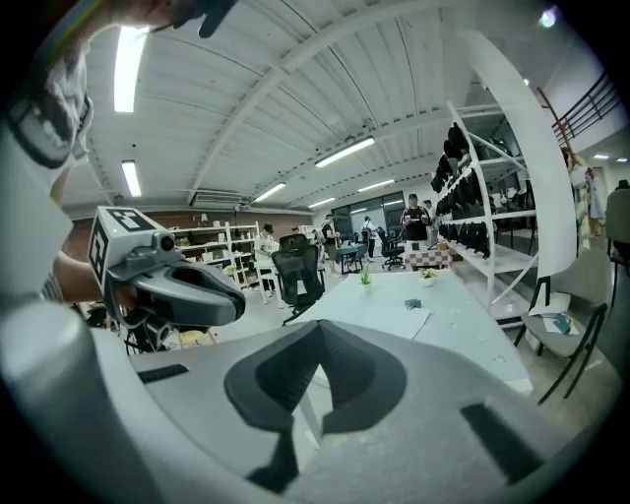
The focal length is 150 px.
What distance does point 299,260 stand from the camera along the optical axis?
1.623 metres

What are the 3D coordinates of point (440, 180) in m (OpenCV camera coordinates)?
(1.846, -1.011, 1.706)

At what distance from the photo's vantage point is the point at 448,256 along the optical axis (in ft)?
5.325

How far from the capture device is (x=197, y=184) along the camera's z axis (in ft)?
8.524

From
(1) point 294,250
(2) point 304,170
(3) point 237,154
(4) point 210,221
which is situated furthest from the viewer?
(4) point 210,221

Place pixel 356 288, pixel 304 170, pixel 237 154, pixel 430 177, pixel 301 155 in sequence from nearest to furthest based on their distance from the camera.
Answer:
1. pixel 356 288
2. pixel 237 154
3. pixel 301 155
4. pixel 304 170
5. pixel 430 177

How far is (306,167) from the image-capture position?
327.4 cm

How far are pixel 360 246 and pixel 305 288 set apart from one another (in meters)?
2.578

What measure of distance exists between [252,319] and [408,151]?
5.130 m

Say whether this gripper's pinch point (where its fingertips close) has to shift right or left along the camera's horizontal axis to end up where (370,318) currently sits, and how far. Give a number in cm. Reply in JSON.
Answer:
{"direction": "right", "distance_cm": 18.6}

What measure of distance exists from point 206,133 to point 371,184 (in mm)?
4815

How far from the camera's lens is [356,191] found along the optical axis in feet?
17.128

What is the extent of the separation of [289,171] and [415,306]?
3972 millimetres

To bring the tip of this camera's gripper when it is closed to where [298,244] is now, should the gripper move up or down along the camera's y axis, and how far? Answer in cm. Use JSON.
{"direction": "up", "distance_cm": 9.3}

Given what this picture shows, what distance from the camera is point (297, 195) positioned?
543.3cm

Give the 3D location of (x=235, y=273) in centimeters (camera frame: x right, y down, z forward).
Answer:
(-231.0, 71.0, 387.1)

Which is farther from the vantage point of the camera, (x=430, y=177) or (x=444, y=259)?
(x=430, y=177)

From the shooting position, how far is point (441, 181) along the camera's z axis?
67.39 inches

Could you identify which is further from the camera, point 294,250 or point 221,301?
point 294,250

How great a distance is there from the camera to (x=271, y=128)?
76.97 inches

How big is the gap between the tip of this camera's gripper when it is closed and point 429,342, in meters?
0.367

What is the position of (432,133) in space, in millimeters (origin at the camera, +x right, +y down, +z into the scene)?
(2533, -2517, 2226)

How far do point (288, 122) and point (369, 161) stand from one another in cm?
258.6

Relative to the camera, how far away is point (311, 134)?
2.294 metres

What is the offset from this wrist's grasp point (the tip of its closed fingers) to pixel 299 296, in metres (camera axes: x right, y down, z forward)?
(-0.190, 0.507, 1.542)

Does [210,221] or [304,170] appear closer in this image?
[304,170]

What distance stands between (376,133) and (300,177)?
94.77 inches
